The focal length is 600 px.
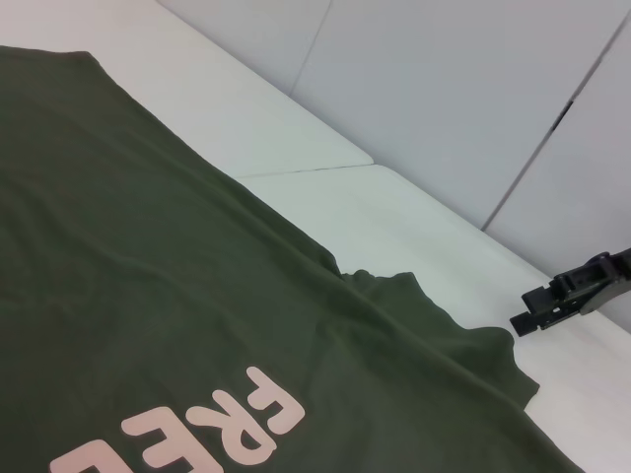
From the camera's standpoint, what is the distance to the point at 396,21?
2.724ft

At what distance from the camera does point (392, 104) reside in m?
0.861

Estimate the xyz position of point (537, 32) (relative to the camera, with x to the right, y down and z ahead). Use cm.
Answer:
(27.8, -25.3, 73.6)

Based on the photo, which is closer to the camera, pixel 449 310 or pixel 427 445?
pixel 427 445

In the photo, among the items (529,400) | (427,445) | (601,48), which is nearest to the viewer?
(427,445)

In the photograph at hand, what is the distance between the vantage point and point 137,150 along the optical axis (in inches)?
21.83

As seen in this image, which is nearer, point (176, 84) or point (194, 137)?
point (194, 137)

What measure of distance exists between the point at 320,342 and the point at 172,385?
0.418 feet

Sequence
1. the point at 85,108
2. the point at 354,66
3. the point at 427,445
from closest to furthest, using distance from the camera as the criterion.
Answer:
the point at 427,445 → the point at 85,108 → the point at 354,66

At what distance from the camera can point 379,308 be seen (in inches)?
18.75

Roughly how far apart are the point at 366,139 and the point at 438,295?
0.371 meters

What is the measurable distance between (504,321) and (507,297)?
0.065 metres

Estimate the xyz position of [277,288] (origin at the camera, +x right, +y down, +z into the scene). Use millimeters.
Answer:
(-24, 37, 464)

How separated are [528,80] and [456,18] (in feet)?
0.409

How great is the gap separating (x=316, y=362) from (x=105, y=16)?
663 mm

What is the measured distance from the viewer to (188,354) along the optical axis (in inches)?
14.26

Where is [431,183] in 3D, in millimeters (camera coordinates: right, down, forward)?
(174, -80, 853)

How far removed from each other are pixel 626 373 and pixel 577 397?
0.130m

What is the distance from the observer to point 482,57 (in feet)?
2.553

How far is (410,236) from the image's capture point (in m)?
0.685

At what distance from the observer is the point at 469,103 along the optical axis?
800mm

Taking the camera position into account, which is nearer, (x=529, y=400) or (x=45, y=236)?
(x=45, y=236)

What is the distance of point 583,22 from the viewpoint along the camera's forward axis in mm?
708
